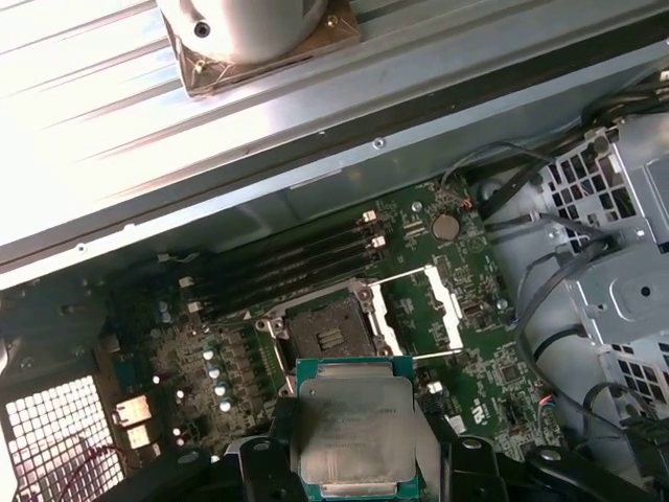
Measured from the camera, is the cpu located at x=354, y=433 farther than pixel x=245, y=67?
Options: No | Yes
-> No
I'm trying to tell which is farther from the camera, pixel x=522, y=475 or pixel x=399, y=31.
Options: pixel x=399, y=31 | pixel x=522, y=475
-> pixel x=399, y=31
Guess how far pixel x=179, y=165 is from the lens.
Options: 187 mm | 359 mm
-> 359 mm
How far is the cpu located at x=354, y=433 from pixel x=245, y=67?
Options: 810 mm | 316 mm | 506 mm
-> 316 mm
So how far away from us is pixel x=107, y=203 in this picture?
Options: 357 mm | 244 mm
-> 357 mm
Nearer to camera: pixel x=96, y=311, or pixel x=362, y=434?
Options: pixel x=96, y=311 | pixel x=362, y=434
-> pixel x=362, y=434
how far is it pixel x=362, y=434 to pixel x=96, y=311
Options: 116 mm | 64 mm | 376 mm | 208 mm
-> 208 mm
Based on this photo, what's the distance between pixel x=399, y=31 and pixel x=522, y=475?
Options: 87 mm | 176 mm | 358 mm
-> 358 mm
